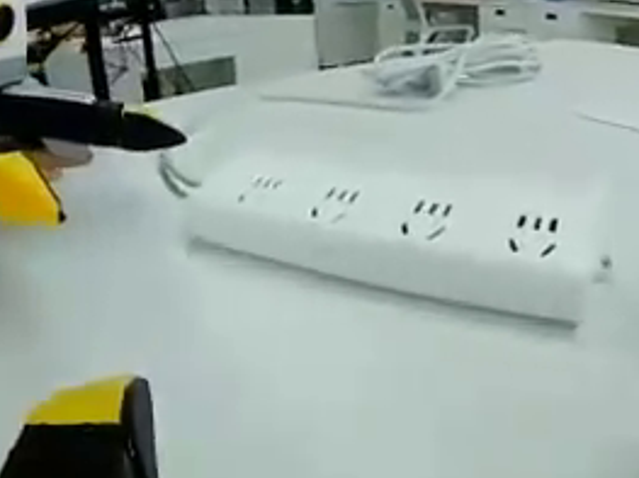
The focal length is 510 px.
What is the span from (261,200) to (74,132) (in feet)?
0.48

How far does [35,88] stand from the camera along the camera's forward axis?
0.30m

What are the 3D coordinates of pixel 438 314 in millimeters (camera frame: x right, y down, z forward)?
(46, 31, 198)

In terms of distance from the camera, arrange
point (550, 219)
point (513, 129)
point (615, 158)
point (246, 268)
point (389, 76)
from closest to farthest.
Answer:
point (550, 219), point (246, 268), point (615, 158), point (513, 129), point (389, 76)

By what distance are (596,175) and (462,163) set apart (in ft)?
0.31

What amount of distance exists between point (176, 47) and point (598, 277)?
6.820 ft

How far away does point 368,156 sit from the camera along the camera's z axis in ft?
1.25

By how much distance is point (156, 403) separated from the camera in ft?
0.56

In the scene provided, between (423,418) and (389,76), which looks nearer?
(423,418)

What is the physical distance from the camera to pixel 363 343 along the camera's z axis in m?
0.19

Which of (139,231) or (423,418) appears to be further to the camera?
(139,231)

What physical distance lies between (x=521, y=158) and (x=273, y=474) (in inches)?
11.32

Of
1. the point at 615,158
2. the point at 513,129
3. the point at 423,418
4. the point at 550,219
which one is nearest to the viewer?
the point at 423,418

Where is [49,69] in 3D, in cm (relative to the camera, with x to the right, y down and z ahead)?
(-115.7, -63.7, 183.7)

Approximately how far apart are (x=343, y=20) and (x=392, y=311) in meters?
4.33

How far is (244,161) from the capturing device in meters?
0.29

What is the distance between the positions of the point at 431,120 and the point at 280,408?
357 millimetres

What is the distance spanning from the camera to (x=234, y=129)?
49.2 centimetres

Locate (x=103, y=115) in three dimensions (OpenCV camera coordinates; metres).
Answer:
(-0.140, -0.072, 0.299)

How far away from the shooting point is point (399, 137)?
0.42 meters

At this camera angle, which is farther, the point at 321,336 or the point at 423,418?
the point at 321,336

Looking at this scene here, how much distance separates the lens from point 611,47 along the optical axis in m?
0.84

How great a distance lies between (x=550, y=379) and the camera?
0.507ft
